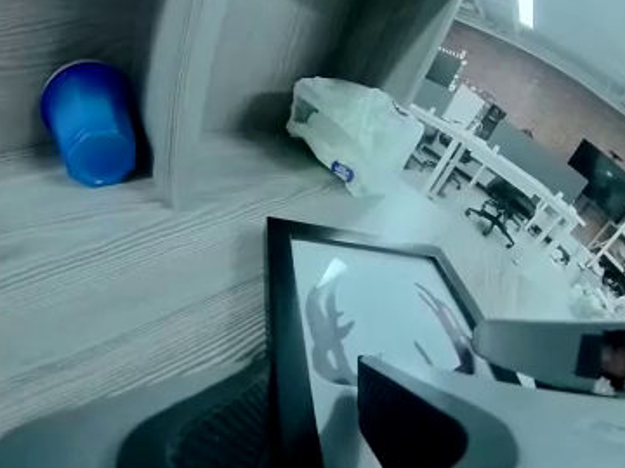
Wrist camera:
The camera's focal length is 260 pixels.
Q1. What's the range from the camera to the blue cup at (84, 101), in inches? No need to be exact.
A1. Its depth is about 5 inches.

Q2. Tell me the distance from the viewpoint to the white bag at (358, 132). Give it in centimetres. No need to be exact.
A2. Maybe 24 centimetres.

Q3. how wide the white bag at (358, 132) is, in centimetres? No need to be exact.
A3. Best guess: 9 centimetres.

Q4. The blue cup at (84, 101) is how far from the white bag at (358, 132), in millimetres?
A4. approx 225 millimetres

